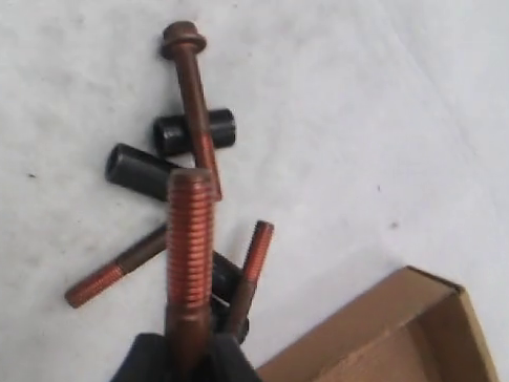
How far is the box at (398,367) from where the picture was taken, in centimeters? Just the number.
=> 31.6
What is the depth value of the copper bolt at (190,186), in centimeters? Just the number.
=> 10.3
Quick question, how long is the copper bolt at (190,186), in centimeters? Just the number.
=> 4.2
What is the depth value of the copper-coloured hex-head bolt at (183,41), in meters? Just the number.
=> 0.219
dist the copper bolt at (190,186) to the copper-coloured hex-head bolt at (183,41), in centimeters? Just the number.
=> 13.6
